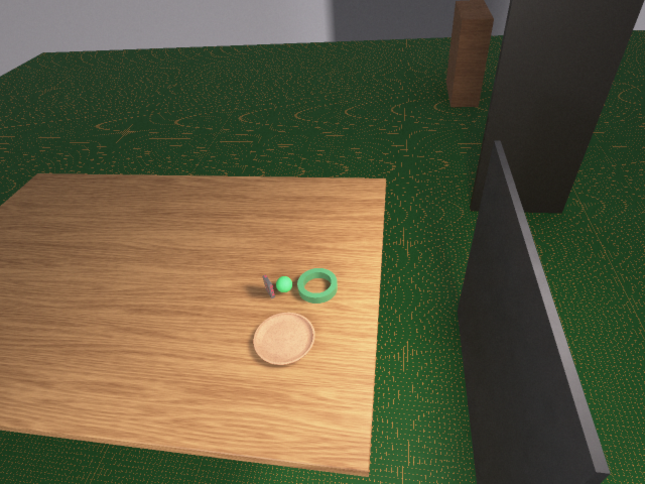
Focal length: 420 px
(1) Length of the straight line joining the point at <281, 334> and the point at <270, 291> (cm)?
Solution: 12.6 cm.
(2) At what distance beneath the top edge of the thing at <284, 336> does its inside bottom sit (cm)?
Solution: 1.1 cm.
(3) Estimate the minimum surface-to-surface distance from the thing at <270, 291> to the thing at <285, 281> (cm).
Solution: 1.3 cm.
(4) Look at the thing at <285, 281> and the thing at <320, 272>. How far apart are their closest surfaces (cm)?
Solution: 1.4 cm.
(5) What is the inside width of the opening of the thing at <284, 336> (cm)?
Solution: 14.1 cm.
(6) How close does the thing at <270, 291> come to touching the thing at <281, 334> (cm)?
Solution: 6.6 cm.
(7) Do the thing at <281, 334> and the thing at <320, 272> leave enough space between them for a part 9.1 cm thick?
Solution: No.
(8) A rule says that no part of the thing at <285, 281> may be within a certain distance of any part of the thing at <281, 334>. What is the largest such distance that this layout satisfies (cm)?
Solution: 6.8 cm.
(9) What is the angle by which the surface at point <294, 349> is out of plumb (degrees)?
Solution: 89°.
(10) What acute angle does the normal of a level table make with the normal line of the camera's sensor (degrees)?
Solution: 48°.
